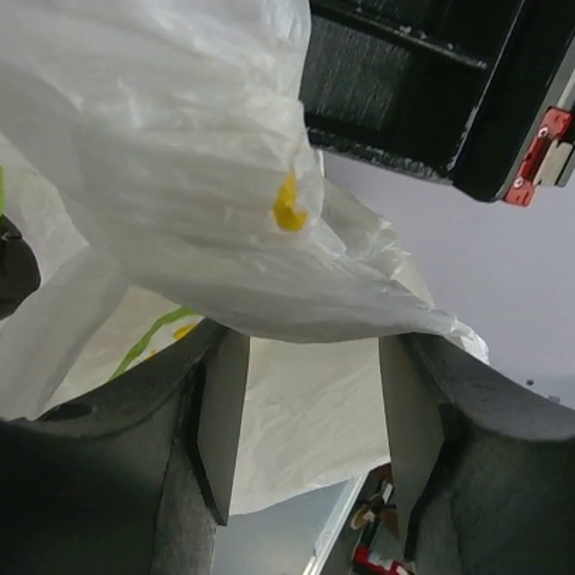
| fingertip-to-plastic bag at (126, 34) lateral offset | Left by 0.9 inches. |
| the plastic bag at (126, 34) range from camera | 2.9 inches. |
